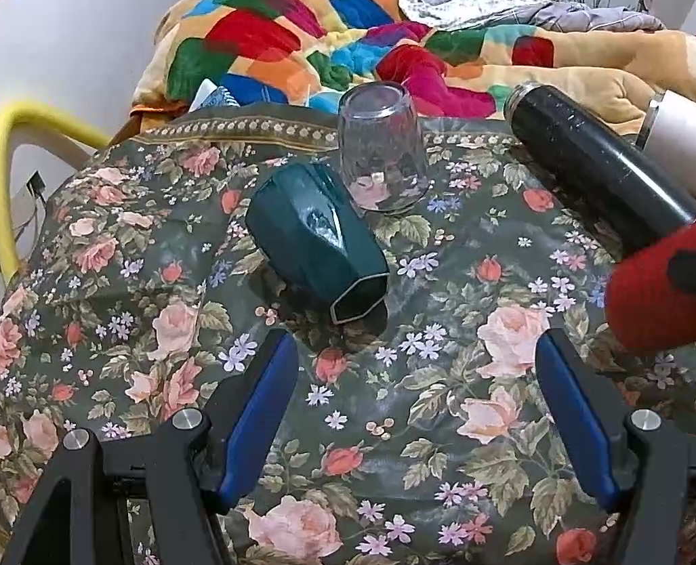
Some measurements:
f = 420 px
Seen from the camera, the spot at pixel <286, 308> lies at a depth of 26.8 cm.
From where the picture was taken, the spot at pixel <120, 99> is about 135.3 cm away.
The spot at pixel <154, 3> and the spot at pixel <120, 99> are 52.0 cm apart.
